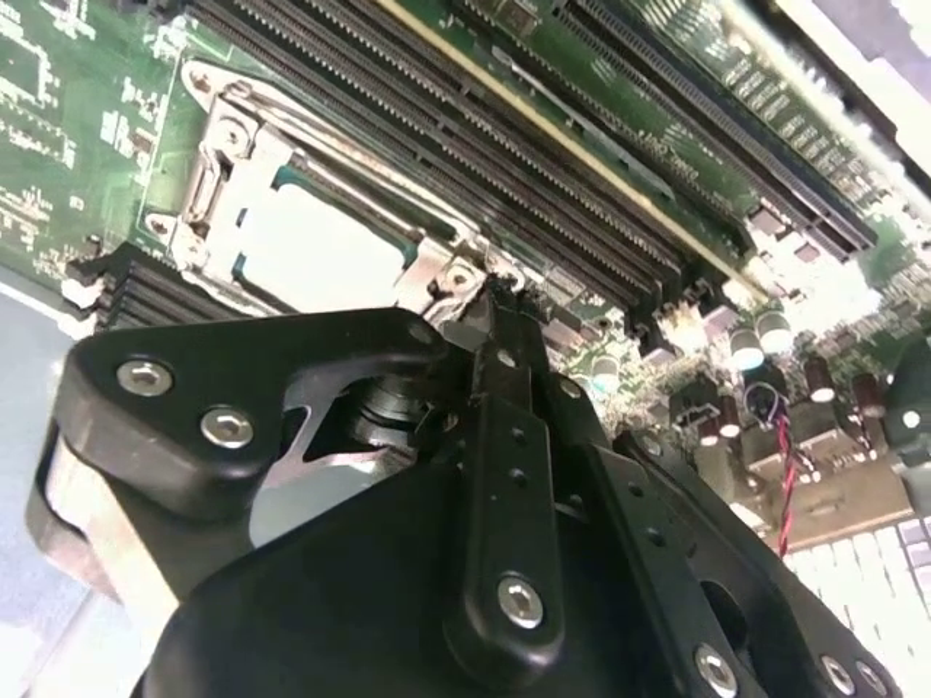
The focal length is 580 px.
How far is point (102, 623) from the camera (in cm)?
17.3
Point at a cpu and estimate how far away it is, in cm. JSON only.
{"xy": [314, 247], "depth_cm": 16.2}
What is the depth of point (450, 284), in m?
0.167
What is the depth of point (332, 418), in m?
0.109
